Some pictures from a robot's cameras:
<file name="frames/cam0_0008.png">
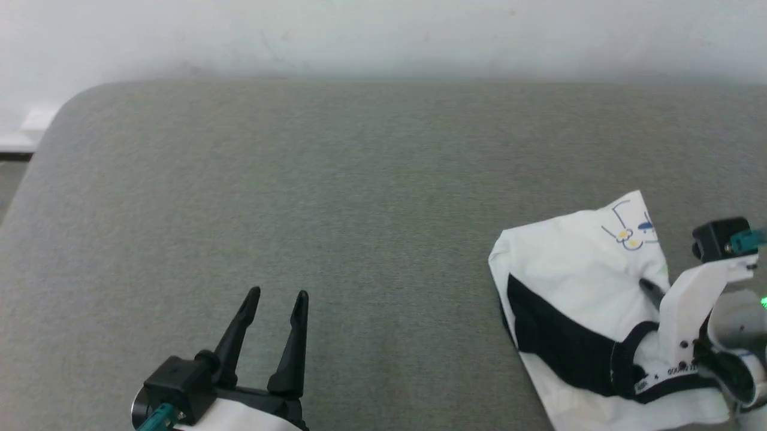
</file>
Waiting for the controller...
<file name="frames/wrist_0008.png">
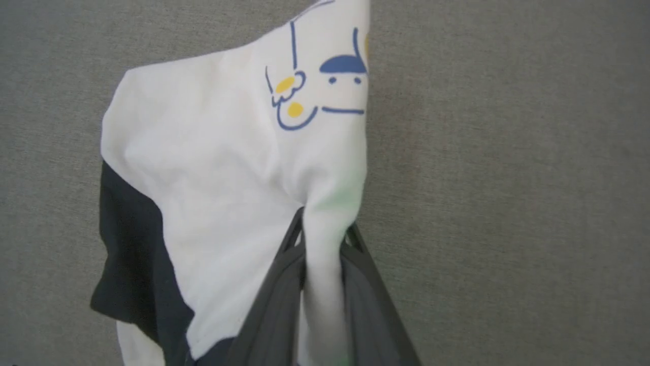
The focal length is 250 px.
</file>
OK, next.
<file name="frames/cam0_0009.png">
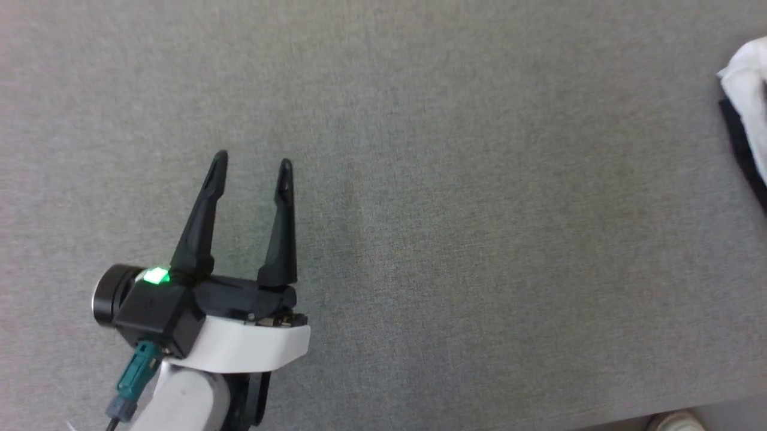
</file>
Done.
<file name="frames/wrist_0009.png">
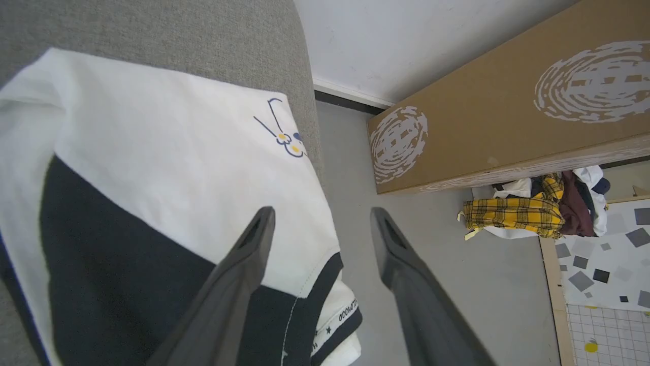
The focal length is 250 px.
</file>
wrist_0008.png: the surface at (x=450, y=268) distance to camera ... 6 inches.
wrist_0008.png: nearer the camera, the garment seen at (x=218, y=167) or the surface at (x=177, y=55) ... The garment seen at (x=218, y=167).
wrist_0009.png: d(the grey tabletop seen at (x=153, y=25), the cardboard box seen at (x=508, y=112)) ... 23 inches.
